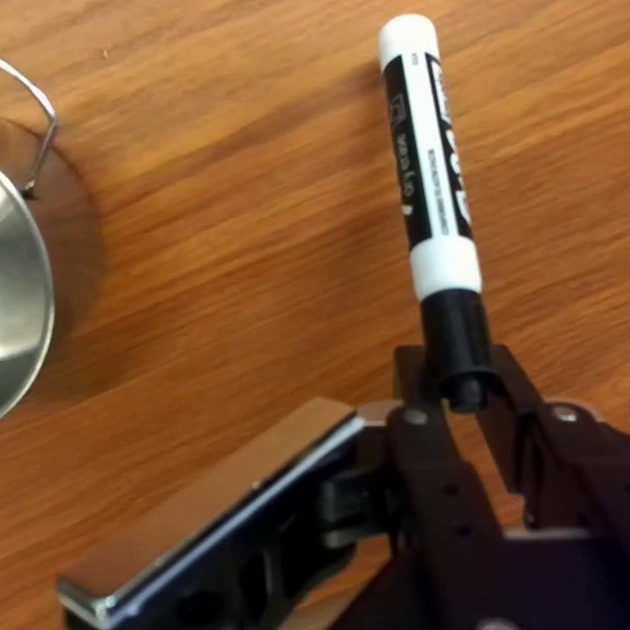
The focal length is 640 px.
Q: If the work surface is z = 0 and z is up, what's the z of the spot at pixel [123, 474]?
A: approximately 0.000 m
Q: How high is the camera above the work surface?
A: approximately 0.246 m
